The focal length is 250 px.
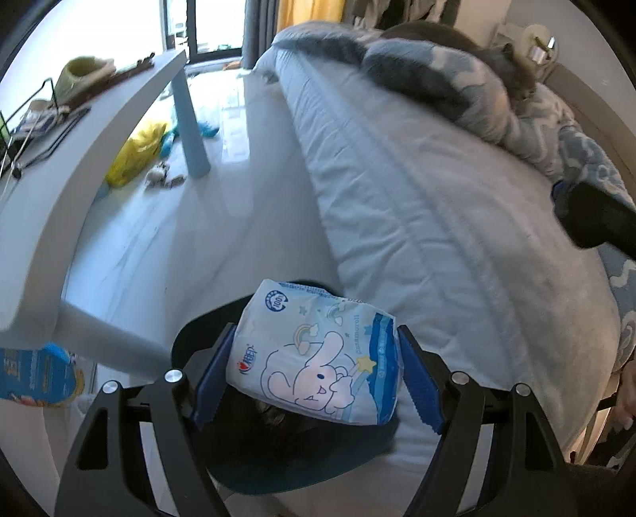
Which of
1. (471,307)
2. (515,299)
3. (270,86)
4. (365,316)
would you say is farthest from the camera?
(270,86)

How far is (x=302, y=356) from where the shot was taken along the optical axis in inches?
3.81

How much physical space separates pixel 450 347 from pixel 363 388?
128 mm

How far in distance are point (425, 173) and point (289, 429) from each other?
0.485m

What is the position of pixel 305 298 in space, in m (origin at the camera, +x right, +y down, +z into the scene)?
(-0.005, 0.016, 0.114)

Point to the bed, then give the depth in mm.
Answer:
(437, 199), 191 mm

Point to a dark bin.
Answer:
(278, 465)

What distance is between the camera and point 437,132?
0.747 ft

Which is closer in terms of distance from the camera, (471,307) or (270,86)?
(471,307)

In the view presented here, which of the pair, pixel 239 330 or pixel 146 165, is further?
pixel 146 165

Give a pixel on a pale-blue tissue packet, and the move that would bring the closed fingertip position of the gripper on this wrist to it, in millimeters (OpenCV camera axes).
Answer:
(314, 358), offset (0, 5, -34)

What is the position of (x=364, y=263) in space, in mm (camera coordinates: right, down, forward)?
(59, 0, 294)

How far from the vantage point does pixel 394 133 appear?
24.1 cm

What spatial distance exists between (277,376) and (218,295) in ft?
1.691

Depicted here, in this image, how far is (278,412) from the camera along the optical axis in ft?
1.349

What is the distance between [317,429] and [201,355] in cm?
42.0

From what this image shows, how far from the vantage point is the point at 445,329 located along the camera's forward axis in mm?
180

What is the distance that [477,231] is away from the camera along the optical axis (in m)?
0.165

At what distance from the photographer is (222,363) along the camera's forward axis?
89 mm

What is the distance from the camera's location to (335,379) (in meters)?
0.090
